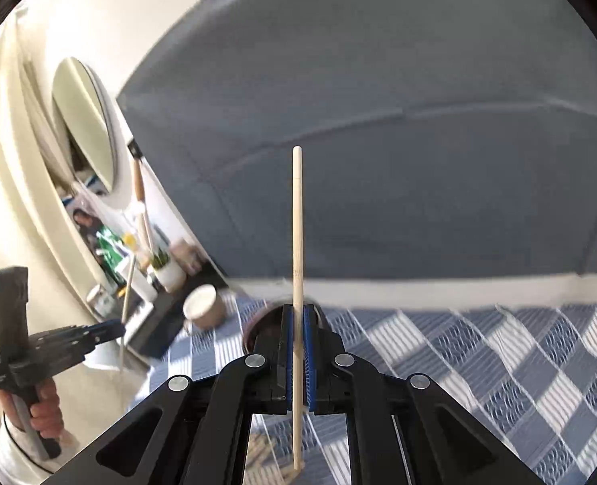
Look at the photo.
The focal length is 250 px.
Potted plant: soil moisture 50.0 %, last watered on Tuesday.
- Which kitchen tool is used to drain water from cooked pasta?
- a colander
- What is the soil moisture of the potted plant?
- 50.0 %
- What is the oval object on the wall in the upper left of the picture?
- a mirror
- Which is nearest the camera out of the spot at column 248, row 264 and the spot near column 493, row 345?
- the spot near column 493, row 345
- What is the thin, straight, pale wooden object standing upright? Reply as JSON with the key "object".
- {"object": "wooden stick"}
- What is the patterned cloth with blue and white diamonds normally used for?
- covering a surface
